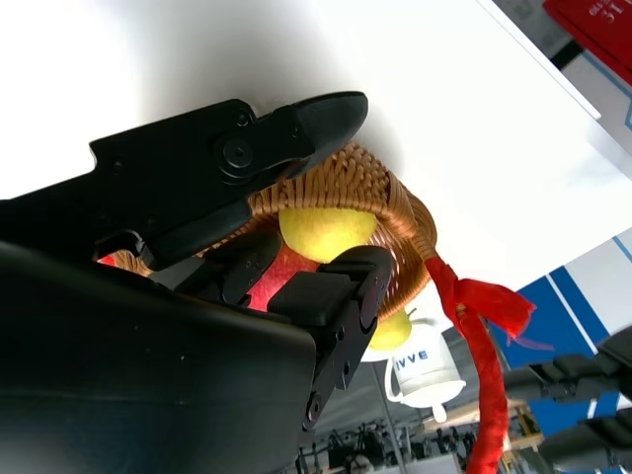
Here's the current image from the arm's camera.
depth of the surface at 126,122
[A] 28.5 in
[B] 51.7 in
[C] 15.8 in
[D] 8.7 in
D
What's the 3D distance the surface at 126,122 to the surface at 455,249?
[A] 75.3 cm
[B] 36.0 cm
B
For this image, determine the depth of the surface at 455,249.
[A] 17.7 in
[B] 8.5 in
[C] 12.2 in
A
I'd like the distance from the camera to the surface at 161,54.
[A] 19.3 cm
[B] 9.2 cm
A
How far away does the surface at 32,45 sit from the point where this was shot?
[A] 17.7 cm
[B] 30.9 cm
A
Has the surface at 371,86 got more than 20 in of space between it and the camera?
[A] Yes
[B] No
B
